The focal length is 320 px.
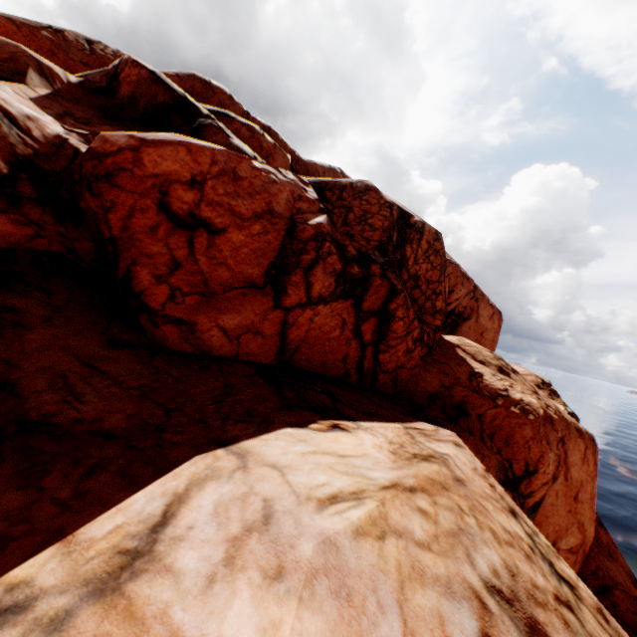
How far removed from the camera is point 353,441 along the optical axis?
5383mm

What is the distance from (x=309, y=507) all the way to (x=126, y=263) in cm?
770

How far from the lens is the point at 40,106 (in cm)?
1088

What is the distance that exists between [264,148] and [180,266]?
15879 millimetres

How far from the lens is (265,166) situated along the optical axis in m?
10.1

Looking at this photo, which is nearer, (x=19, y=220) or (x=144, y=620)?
(x=144, y=620)

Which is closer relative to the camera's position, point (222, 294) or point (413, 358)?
point (222, 294)

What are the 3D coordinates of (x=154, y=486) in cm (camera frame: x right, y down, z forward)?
(-197, 202, 383)

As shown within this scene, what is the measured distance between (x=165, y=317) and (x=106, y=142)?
438 centimetres

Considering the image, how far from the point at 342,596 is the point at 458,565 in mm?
1562

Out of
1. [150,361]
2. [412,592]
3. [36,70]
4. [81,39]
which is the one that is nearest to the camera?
[412,592]

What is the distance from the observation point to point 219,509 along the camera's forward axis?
3.45 meters

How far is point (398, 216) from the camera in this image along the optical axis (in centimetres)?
1316

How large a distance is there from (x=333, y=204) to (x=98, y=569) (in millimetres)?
11541

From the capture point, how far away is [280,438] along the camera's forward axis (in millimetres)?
5215

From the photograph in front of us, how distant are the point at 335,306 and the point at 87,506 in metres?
7.98

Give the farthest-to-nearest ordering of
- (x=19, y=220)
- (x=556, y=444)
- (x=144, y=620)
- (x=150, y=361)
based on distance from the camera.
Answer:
(x=556, y=444) > (x=19, y=220) > (x=150, y=361) > (x=144, y=620)

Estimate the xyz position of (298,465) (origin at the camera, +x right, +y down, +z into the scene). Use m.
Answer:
(-0.28, 2.03, 4.41)

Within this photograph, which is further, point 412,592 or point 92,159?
point 92,159

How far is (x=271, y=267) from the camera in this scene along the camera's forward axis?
9672 millimetres

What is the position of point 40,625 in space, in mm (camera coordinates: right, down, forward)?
(-2095, 2312, 2398)

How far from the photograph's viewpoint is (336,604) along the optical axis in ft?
8.75

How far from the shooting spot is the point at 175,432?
505 cm
